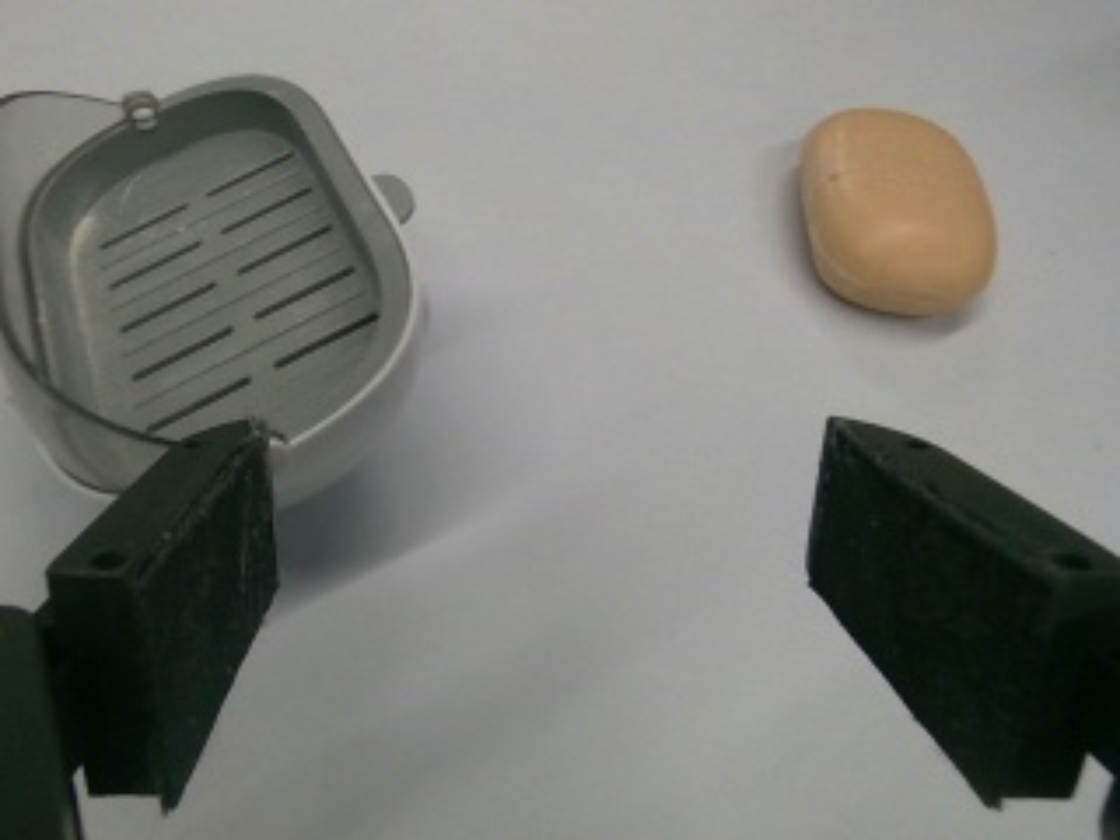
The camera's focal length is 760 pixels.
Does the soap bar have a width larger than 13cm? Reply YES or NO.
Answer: NO
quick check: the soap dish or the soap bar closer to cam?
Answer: The soap dish
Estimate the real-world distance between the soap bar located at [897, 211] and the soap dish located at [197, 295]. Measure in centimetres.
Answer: Roughly 20cm
